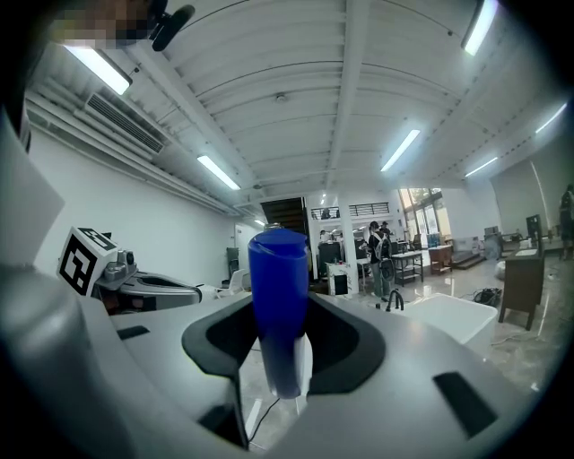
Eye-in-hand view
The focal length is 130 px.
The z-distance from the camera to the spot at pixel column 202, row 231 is 3246 mm.
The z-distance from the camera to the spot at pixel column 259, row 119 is 1519 mm.
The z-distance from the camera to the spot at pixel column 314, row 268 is 3375 mm.
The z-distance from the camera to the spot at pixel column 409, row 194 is 3637 mm.
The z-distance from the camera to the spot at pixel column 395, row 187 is 3113 mm.
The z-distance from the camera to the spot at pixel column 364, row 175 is 3133 mm.
